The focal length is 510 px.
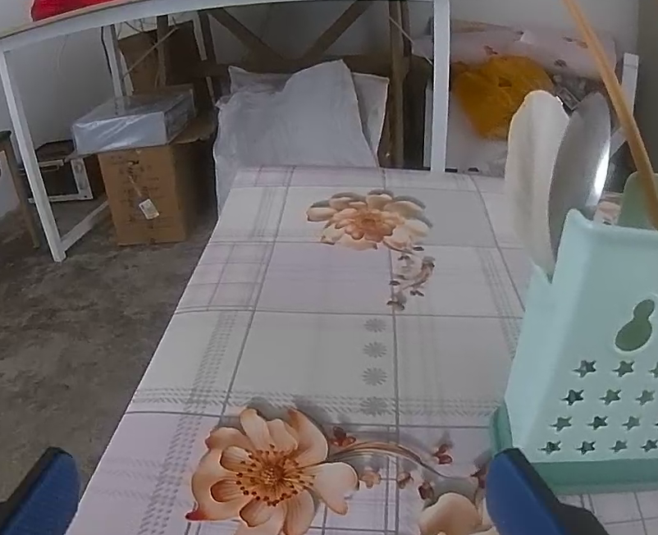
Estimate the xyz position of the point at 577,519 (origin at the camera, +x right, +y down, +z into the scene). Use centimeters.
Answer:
(4.6, 4.3, 7.4)

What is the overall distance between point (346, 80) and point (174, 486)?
144.8cm

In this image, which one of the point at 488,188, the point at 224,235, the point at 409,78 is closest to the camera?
the point at 224,235

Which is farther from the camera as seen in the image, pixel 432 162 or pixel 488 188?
pixel 432 162

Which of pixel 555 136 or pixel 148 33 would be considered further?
pixel 148 33

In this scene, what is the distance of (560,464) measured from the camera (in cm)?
20.4

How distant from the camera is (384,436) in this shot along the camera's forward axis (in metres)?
0.253

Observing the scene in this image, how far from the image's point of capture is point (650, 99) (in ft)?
5.507

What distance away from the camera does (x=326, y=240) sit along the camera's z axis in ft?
1.421

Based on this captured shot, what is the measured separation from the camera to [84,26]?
99.9 cm

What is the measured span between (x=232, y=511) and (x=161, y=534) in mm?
36

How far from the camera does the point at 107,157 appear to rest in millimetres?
1305

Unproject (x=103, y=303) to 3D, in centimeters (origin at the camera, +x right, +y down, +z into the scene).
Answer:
(-57.5, 8.4, 120.4)

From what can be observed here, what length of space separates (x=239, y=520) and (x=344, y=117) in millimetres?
1434

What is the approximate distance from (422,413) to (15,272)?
4.900 feet

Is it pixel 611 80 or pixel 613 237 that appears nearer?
pixel 613 237

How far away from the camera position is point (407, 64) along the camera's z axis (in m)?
1.652

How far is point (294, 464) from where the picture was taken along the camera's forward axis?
239 millimetres

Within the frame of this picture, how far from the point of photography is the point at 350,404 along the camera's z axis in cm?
27.3

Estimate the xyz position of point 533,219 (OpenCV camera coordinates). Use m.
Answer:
(0.077, -0.019, 0.179)

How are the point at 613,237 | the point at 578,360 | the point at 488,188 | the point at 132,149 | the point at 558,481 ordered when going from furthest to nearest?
the point at 132,149 → the point at 488,188 → the point at 558,481 → the point at 578,360 → the point at 613,237

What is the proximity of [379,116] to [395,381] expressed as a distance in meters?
1.381

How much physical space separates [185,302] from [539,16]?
2.093 meters
